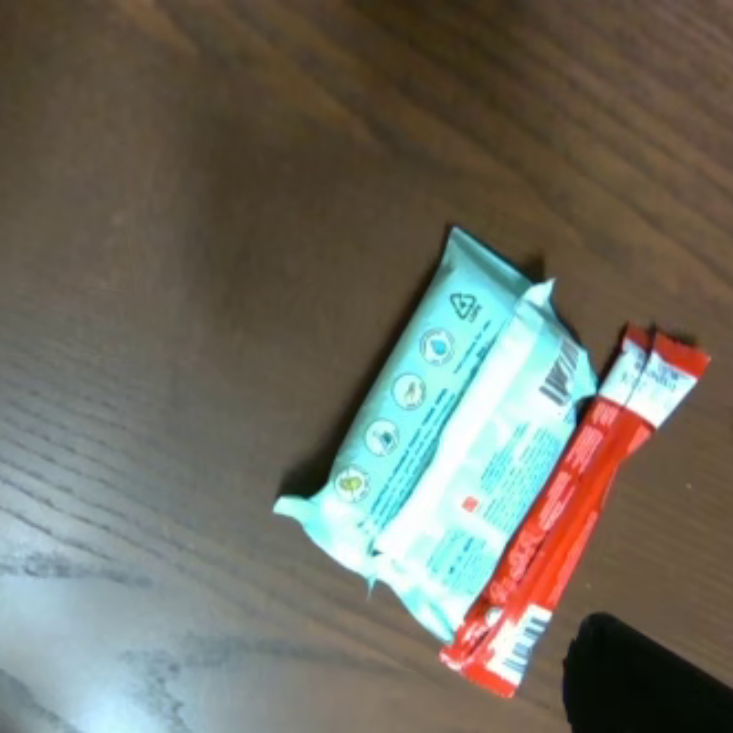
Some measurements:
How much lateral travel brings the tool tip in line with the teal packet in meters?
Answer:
right by 0.069
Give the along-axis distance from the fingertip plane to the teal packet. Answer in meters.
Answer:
0.153
